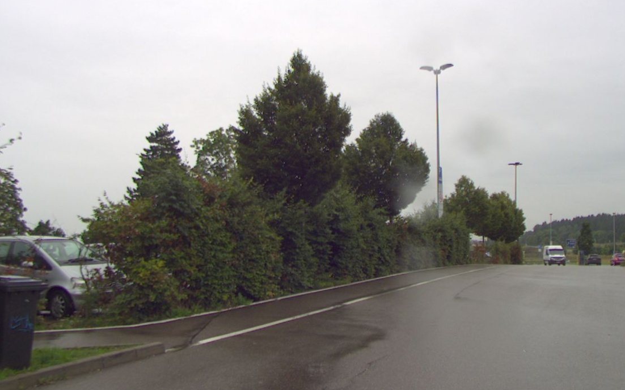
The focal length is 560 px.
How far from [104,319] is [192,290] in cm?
179

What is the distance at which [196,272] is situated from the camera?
35.2ft

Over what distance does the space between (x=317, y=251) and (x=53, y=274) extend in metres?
7.56

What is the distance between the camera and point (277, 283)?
14.4 meters

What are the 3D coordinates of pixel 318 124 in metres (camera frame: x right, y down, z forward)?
(0.16, -1.81, 15.31)

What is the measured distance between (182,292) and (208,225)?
1386 mm

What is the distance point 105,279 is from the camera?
10.1m

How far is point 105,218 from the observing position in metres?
9.62

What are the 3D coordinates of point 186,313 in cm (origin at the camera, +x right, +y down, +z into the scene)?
(-231, 210, 1028)

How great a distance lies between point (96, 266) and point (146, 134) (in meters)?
49.2

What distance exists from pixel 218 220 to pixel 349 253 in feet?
22.4

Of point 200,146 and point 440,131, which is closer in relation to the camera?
point 440,131

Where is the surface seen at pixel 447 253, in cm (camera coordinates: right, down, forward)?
(673, 283, 2806)

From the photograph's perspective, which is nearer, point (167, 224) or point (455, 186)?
point (167, 224)

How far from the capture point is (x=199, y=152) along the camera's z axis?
205 feet

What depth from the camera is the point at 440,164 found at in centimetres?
3042

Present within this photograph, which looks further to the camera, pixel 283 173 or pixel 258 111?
pixel 258 111

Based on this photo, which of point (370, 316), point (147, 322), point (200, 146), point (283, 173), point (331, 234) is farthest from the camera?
point (200, 146)

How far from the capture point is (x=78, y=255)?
30.4ft

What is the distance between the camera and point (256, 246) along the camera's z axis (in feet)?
41.4

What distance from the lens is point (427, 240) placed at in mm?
25349

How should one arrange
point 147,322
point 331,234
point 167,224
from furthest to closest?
point 331,234, point 167,224, point 147,322

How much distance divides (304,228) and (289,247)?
828 millimetres
